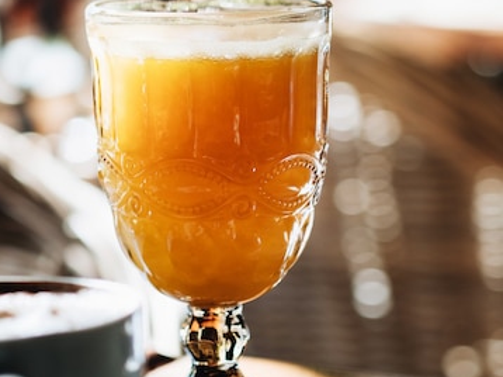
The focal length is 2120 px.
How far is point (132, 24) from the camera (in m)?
0.76
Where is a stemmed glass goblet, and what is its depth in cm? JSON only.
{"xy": [212, 187], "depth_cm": 76.3}
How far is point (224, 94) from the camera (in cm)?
75.6
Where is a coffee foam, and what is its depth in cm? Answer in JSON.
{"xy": [6, 314], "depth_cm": 64.4}
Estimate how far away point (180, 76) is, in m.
0.76
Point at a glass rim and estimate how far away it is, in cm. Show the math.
Location: (210, 9)
Endpoints: (86, 9), (330, 6)
Apparent size = √((330 - 86)² + (9 - 6)²) = 244 px
Actual size ≈ 9.0 cm
Depth = focal length · actual size / apparent size = 2120 · 9.0 / 244 = 78.2 cm
